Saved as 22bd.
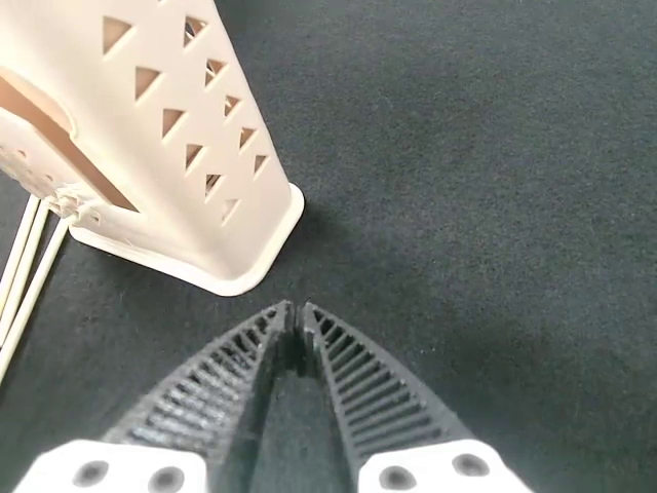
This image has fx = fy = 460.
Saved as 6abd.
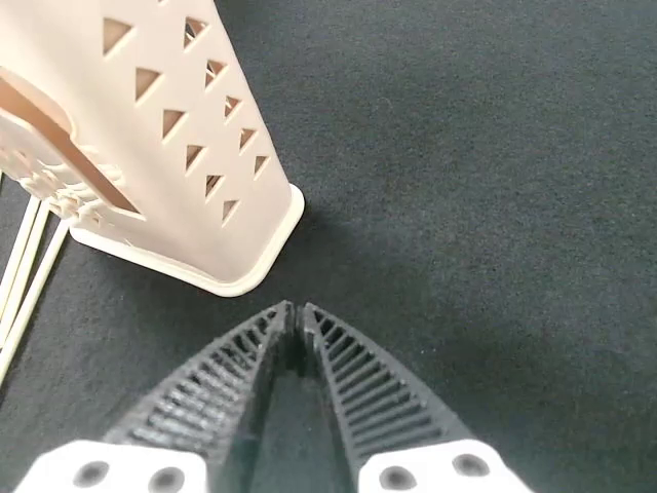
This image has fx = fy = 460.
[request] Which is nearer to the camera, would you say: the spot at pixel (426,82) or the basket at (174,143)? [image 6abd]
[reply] The basket at (174,143).
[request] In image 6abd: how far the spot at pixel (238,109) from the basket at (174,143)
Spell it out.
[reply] Thirty-four millimetres.
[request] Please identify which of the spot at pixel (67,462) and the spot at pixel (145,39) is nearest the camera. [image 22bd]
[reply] The spot at pixel (67,462).
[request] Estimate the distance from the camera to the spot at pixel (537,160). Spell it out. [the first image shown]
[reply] Two hundred two millimetres.
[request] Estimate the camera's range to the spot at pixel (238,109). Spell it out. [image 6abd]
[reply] One hundred eighty-three millimetres.
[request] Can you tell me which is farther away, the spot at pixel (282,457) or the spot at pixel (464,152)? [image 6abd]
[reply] The spot at pixel (464,152).
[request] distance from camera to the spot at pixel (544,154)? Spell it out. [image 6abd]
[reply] Two hundred three millimetres.
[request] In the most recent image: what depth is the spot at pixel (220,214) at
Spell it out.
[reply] One hundred eighty-three millimetres.
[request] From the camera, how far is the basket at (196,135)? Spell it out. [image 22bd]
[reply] One hundred sixty-eight millimetres.
